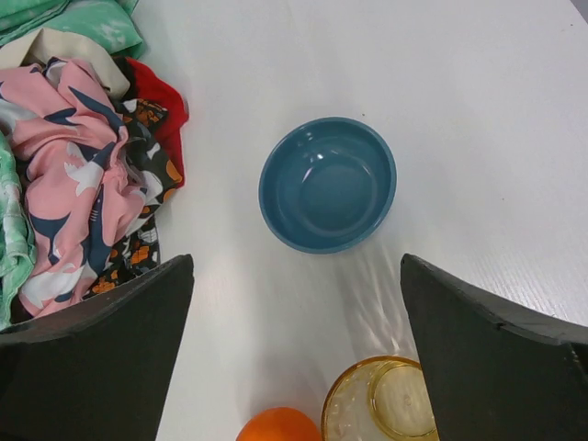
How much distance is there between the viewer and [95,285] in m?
0.36

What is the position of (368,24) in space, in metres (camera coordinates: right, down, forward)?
(0.076, -0.217, 0.381)

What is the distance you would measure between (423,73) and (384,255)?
0.601 feet

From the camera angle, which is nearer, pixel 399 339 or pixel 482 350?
pixel 482 350

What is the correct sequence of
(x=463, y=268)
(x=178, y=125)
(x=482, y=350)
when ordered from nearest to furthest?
(x=482, y=350)
(x=463, y=268)
(x=178, y=125)

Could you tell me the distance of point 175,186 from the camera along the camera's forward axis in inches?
16.10

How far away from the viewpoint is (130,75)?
18.06 inches

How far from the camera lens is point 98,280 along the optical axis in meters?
0.37

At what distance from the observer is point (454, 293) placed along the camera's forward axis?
0.335 feet

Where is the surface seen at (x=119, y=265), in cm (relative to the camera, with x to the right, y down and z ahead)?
(-19.0, 4.3, 37.6)

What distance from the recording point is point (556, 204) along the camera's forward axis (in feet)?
0.91

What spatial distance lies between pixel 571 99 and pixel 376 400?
0.29 meters

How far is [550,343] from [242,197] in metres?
0.34

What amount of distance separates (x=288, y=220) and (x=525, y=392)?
0.27 metres

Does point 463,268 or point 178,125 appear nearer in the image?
point 463,268

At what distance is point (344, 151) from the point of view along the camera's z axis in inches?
13.33

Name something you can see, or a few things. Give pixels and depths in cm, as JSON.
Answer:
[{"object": "plain red cloth", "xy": [170, 119], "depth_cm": 43.7}]

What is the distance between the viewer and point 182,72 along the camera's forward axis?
466 millimetres
